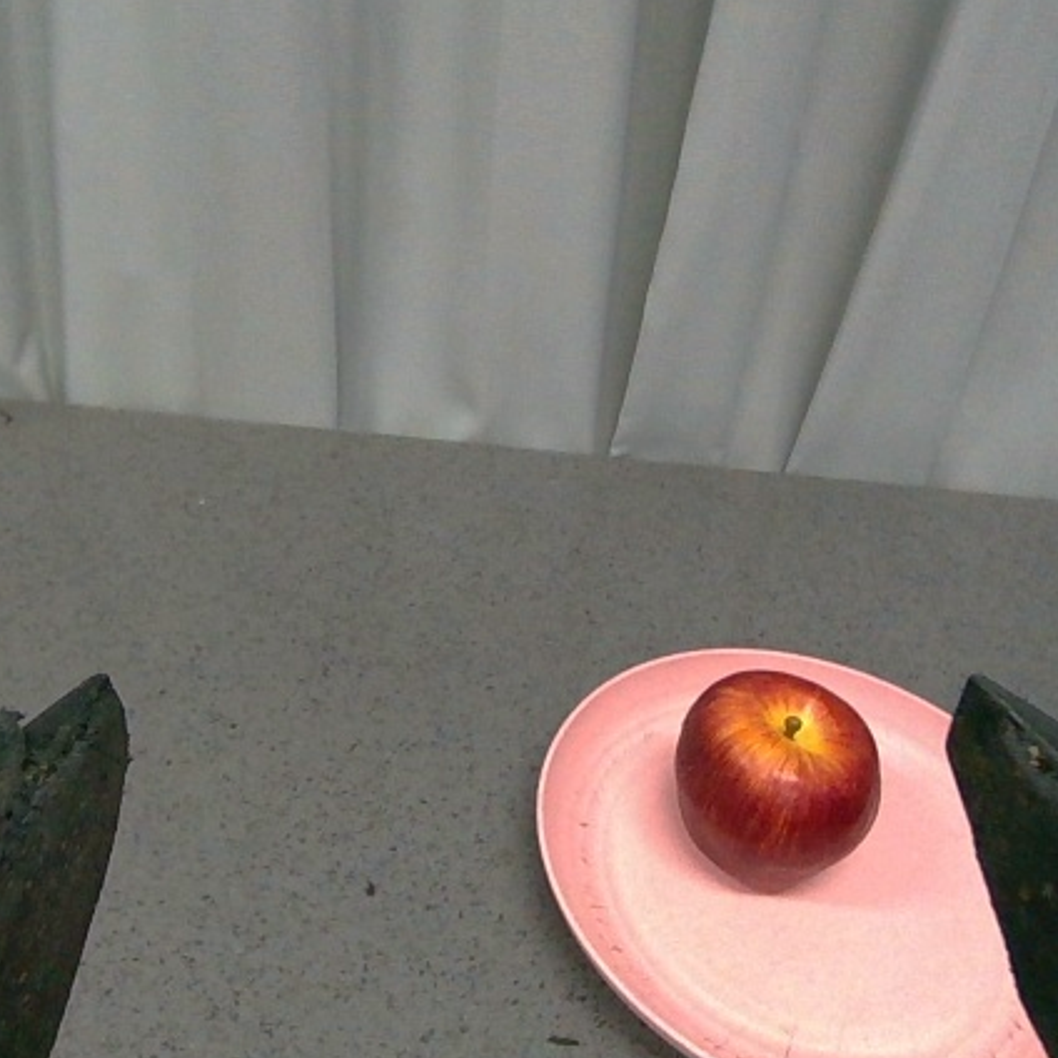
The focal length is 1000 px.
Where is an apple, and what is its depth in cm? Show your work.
Pixel: (779, 774)
Edges: (699, 849), (848, 701)
Size in pixels = sqrt((848 - 699)^2 + (849 - 701)^2) = 210 px
Physical size: about 8.5 cm
Depth = focal length * physical size / size in pixels = 1000 * 8.5 / 210 = 40.5 cm
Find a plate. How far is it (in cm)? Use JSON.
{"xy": [857, 986], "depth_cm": 37.7}
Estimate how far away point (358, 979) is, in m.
0.374
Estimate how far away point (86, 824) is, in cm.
8.8
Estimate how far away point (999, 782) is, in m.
0.090
